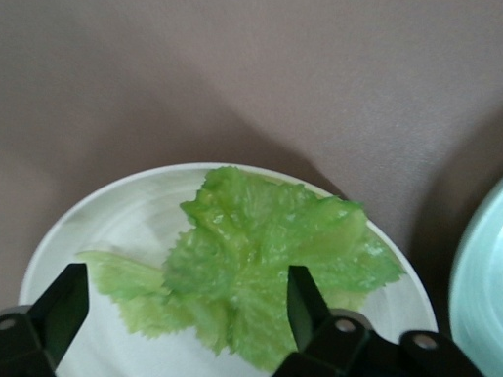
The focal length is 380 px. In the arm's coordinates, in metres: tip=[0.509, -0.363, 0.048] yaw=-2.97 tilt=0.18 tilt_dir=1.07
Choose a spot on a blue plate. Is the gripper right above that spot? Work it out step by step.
Blue plate: pixel (484, 299)
Going straight down, the gripper lands at: (192, 274)
Offset right in the image: about 0.146 m
Offset up in the image: about -0.024 m
Image right, in the arm's axes = (cos(yaw), sin(yaw)) = (cos(-2.97), sin(-2.97)) = (-0.985, -0.171)
Image up, in the arm's axes = (-sin(yaw), cos(yaw)) = (0.171, -0.985)
Move = offset right * image right + offset up * image up = 0.146 * (-0.985, -0.171) + (-0.024) * (0.171, -0.985) = (-0.148, -0.001) m
Goal = tip + move = (0.509, -0.363) + (-0.148, -0.001) = (0.361, -0.364) m
Distance to move = sqrt((-0.148)^2 + (-0.001)^2) = 0.148 m
Lined up (within 0.02 m)? 0.148 >= 0.02, so no
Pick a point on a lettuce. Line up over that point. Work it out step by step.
Lettuce: pixel (220, 283)
Going straight down, the gripper lands at: (192, 274)
Offset right in the image: about 0.012 m
Offset up in the image: about -0.014 m
Image right, in the arm's axes = (cos(yaw), sin(yaw)) = (cos(-2.97), sin(-2.97)) = (-0.985, -0.171)
Image up, in the arm's axes = (-sin(yaw), cos(yaw)) = (0.171, -0.985)
Move = offset right * image right + offset up * image up = 0.012 * (-0.985, -0.171) + (-0.014) * (0.171, -0.985) = (-0.014, 0.012) m
Goal = tip + move = (0.509, -0.363) + (-0.014, 0.012) = (0.495, -0.351) m
Distance to move = sqrt((-0.014)^2 + 0.012^2) = 0.018 m
Lined up before moving (within 0.02 m)? 0.018 < 0.02, so yes
